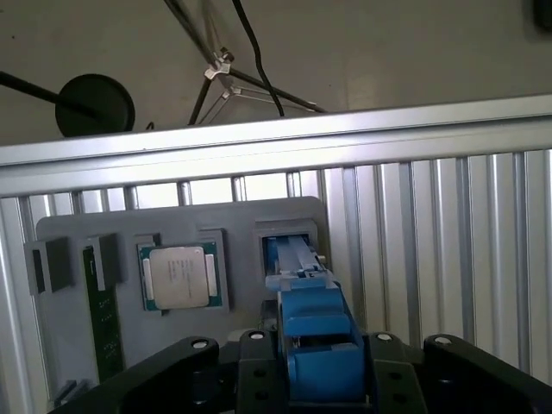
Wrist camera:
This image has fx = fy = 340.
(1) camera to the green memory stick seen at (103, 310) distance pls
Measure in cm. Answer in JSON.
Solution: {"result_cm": 22.8}
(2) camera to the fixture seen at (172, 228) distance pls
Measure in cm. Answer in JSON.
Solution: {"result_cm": 23.8}
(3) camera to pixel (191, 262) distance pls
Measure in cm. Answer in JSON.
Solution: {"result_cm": 22.7}
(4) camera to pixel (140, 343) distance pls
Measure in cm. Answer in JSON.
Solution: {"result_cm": 24.7}
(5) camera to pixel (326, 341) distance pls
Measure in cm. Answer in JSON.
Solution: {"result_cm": 9.6}
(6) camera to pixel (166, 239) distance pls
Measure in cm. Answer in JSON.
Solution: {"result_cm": 23.8}
